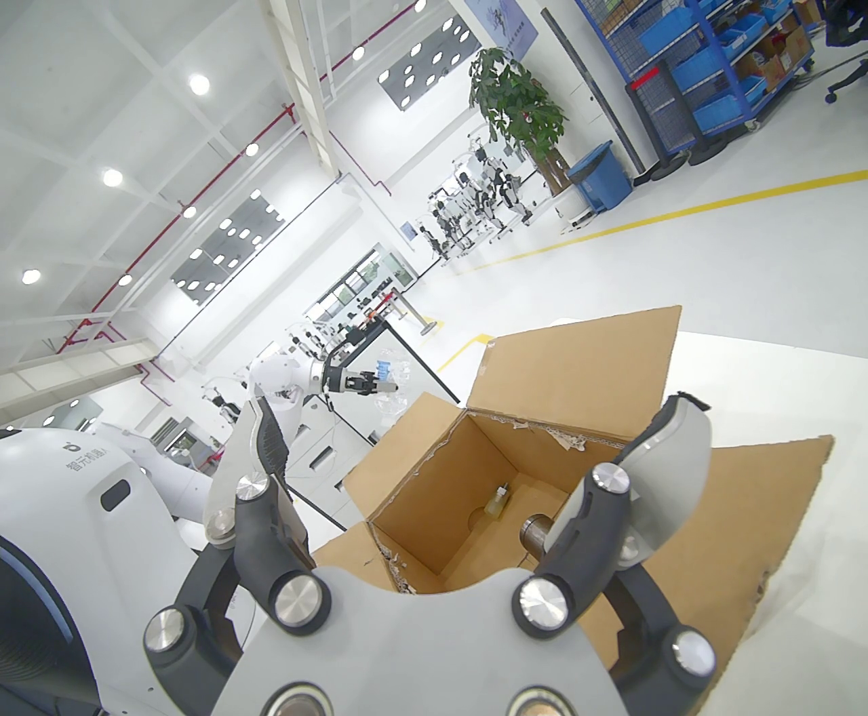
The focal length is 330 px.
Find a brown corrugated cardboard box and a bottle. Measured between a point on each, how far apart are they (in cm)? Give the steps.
Brown corrugated cardboard box: at (556, 401), depth ≈ 35.9 cm
Bottle: at (496, 506), depth ≈ 52.6 cm
Gap in the image plane ≈ 19.0 cm
Depth gap = 52.6 - 35.9 = 16.7 cm
Straight-line distance = √(gap in the image plane² + depth gap²) = √(19.0² + 16.7²) = 25.3 cm
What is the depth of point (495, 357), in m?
0.518
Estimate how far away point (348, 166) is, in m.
5.639
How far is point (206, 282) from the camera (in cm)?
560.6
